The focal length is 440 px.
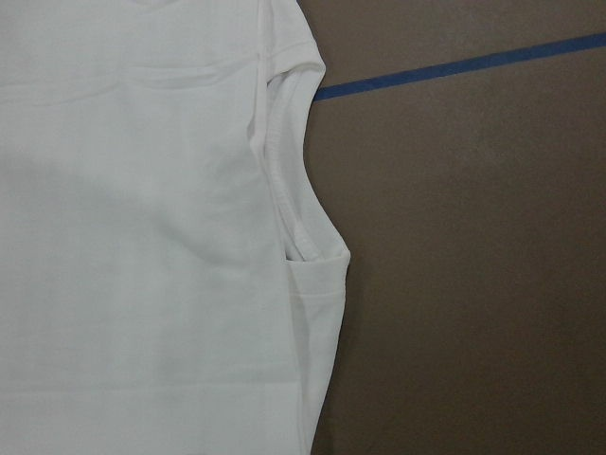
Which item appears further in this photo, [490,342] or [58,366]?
[58,366]

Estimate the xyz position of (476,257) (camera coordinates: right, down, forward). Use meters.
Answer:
(0.101, 0.018, 0.258)

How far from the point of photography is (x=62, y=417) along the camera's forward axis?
28.3cm

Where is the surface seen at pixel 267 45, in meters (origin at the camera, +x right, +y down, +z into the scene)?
(-0.029, -0.143, 0.345)

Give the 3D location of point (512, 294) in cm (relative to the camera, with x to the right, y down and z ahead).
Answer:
(11.8, 3.9, 24.7)

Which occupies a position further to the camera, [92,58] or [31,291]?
[92,58]

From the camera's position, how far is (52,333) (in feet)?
1.00

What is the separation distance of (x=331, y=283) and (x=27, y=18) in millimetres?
398

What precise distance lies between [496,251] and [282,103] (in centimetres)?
17.7

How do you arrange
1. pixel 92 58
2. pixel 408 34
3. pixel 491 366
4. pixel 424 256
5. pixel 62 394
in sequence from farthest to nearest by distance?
pixel 92 58 → pixel 408 34 → pixel 62 394 → pixel 424 256 → pixel 491 366

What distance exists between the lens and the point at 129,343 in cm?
28.9

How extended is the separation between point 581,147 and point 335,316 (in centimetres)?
18.0

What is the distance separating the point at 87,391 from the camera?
0.28 metres

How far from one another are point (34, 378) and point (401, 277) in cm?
25.4

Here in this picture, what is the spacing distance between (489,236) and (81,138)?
0.31 metres

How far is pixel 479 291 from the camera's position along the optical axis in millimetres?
251

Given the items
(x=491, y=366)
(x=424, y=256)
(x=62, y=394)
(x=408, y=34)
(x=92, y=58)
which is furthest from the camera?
(x=92, y=58)

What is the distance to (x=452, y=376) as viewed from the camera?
0.791ft

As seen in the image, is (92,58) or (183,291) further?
(92,58)

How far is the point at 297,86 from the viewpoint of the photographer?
32.3 centimetres

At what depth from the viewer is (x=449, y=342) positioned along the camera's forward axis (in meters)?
0.25

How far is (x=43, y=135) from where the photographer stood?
0.36 m

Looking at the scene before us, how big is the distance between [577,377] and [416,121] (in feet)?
0.58
